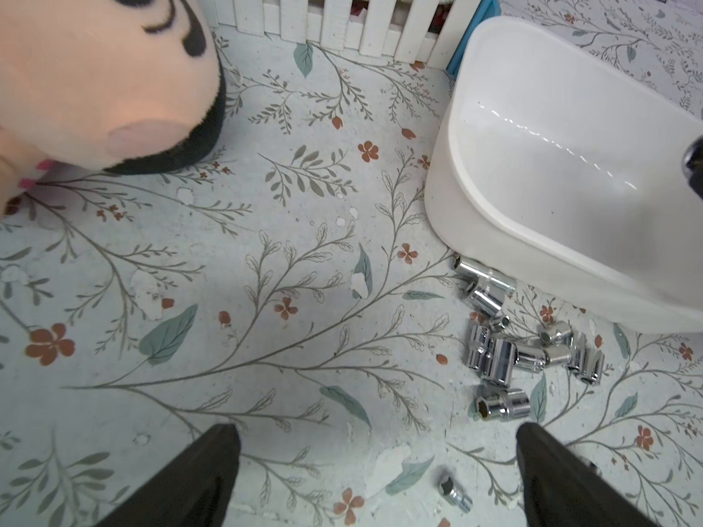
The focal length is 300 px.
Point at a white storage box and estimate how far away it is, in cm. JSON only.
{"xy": [558, 163], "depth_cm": 26.1}
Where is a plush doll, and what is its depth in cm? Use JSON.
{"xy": [89, 84], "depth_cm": 10.6}
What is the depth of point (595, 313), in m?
0.221
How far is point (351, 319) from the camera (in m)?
0.183
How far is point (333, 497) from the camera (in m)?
0.154
